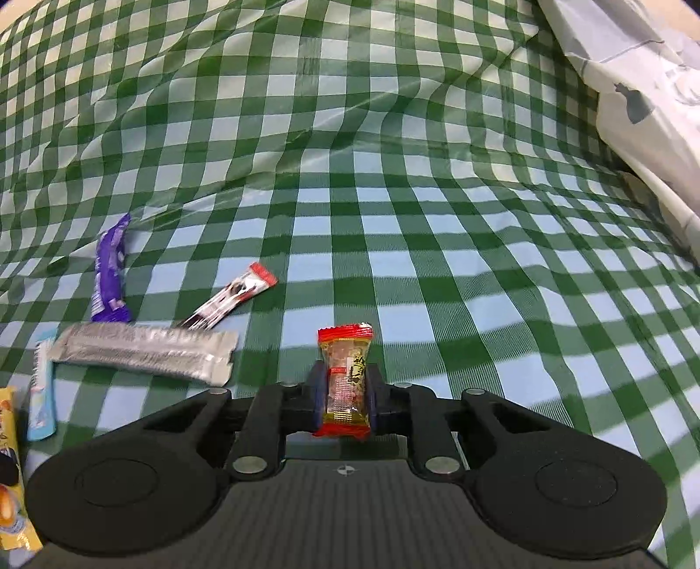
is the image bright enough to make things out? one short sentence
Yes, the scene is evenly lit and easy to make out.

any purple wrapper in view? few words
Yes, on the left side.

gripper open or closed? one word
Closed

Let me know the depth of the small red-ended candy packet at (345, 380). (Unit: m) Format: JSON
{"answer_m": 0.123}

Depth order question: does the purple bar at (109, 271) come after the green checked cloth at (394, 218) going away from the camera? Format: JSON
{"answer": false}

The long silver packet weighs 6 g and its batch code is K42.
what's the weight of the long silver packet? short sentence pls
The long silver packet weighs 6 g.

